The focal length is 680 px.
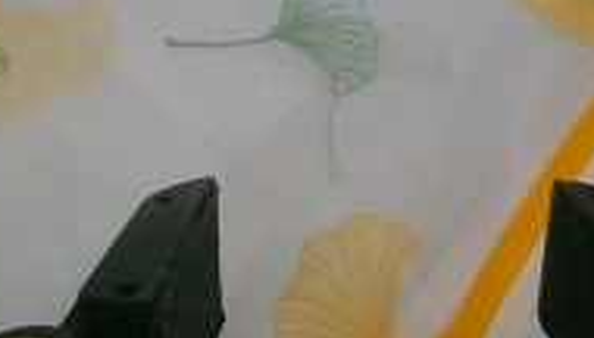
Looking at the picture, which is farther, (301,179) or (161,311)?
(301,179)

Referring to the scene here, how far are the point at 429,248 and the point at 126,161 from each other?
0.261 feet

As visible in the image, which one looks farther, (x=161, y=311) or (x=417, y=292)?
(x=417, y=292)

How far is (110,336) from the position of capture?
0.239 feet

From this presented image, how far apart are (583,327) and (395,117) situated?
0.11 meters

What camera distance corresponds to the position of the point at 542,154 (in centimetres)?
20.1

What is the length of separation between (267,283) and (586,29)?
5.73 inches

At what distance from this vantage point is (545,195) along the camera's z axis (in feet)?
0.64

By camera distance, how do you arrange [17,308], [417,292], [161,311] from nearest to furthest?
1. [161,311]
2. [17,308]
3. [417,292]

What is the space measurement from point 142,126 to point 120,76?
0.01m

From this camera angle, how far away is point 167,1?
0.600ft

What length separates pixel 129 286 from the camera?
0.08m

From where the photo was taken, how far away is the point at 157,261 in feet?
0.27

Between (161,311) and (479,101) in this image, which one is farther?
(479,101)

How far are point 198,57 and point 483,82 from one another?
0.281 ft

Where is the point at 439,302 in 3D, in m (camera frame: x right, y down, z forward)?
(0.036, 0.034, 0.170)

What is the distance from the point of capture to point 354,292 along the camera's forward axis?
16.5 cm

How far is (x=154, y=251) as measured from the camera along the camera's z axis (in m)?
0.08

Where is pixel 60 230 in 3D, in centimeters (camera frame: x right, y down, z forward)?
(-5.2, 1.4, 15.0)

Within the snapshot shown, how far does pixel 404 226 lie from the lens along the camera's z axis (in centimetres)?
17.7

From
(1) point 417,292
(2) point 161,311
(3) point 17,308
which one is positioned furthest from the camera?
(1) point 417,292

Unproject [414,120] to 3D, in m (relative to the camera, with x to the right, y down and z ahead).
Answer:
(0.033, -0.013, 0.191)
